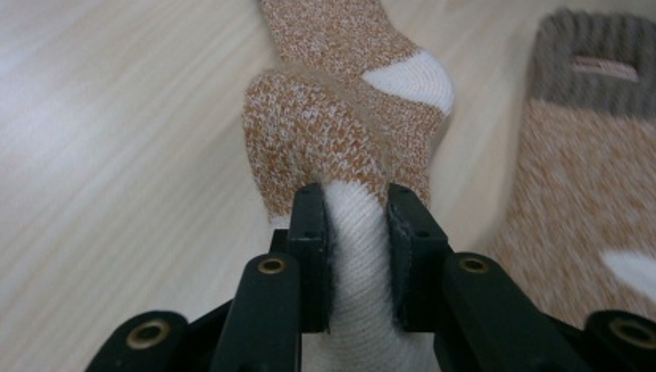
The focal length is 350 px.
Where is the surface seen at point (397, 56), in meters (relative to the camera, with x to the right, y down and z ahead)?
(0.043, -0.080, 0.214)

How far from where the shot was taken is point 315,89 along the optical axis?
12.6cm

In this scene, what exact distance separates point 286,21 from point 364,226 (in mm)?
188

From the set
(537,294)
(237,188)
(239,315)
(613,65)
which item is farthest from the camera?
(613,65)

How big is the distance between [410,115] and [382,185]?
0.097 m

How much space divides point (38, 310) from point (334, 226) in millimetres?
161

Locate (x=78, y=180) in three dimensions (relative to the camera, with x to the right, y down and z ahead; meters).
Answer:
(-0.140, -0.003, 0.190)

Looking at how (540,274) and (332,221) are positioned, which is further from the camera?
(540,274)

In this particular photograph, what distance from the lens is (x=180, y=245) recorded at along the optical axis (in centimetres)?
17.5

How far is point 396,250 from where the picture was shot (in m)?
0.088

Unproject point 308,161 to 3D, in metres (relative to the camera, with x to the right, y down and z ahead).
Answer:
(-0.007, -0.008, 0.118)

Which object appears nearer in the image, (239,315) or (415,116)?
(239,315)

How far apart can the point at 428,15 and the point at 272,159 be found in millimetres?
183

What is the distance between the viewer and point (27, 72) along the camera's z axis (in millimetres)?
224

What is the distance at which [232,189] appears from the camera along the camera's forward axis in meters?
0.188

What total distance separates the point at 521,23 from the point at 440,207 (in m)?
0.162

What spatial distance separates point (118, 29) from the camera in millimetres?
240

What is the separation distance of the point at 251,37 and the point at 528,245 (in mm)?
211

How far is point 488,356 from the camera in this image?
0.164ft

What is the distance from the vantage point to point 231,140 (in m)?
0.201

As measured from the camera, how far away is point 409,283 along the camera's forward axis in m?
0.079

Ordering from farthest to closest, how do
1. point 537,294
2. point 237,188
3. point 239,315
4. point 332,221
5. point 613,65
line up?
point 613,65 > point 237,188 > point 537,294 > point 332,221 > point 239,315

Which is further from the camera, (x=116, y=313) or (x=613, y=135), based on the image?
(x=613, y=135)
